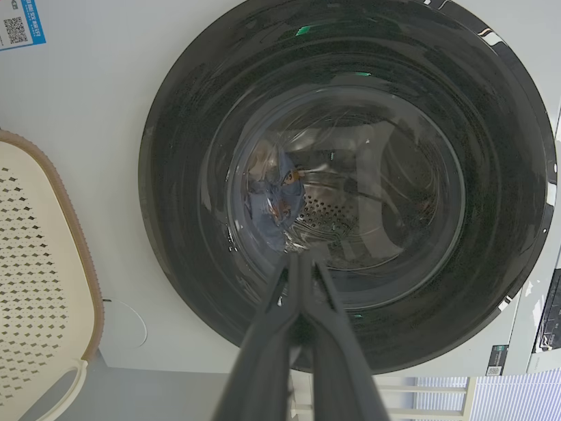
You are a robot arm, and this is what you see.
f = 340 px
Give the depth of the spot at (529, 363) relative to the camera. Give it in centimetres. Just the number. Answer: 44
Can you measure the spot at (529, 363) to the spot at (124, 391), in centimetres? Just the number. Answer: 70
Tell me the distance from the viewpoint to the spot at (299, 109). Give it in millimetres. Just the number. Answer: 375
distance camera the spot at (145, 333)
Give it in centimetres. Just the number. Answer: 54
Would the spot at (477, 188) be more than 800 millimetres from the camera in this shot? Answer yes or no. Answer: No
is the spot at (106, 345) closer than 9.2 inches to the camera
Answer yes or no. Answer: No
